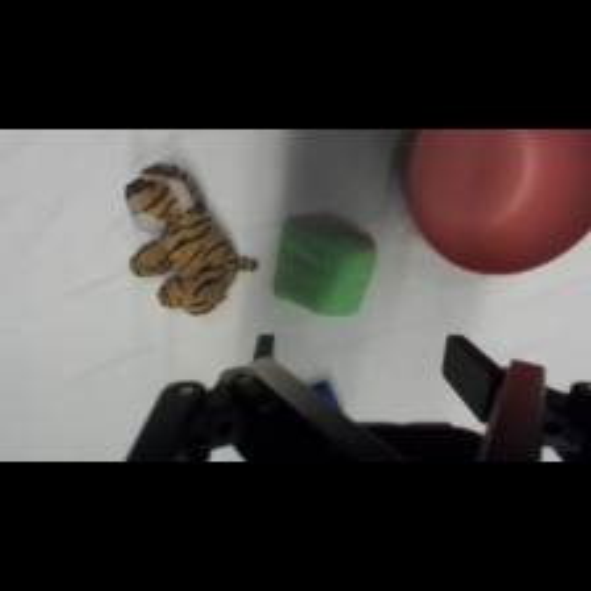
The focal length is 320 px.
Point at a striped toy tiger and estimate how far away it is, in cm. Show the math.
Location: (164, 199)
Endpoints: (133, 186), (220, 302)
Size in the image = sqrt((220 - 133)**2 + (302 - 186)**2) = 145 px
Real size ~ 11.9 cm
Depth = focal length * real size / size in the image = 320 * 11.9 / 145 = 26.3 cm
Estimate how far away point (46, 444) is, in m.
0.40
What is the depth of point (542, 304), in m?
0.35
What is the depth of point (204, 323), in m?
0.36
